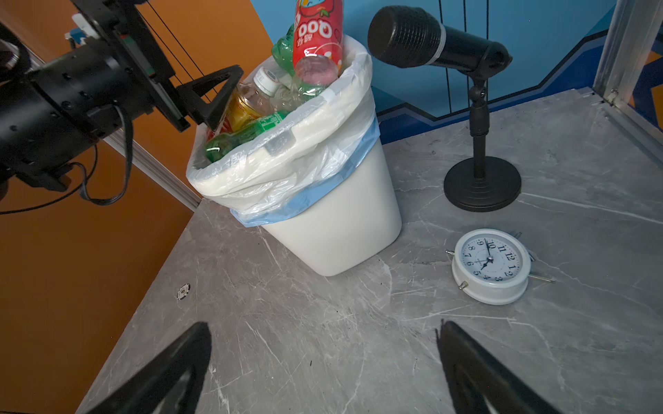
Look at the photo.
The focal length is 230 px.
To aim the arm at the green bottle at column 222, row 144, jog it 0.12 metres left and 0.01 metres up.
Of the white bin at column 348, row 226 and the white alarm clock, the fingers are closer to the white bin.
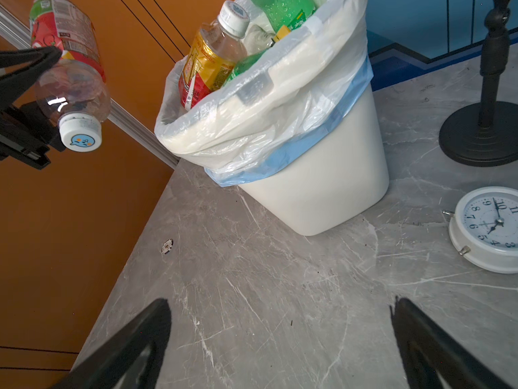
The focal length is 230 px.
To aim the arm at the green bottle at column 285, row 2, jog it 0.01 metres right and 0.15 metres up.
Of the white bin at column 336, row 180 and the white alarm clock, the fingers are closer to the white bin.
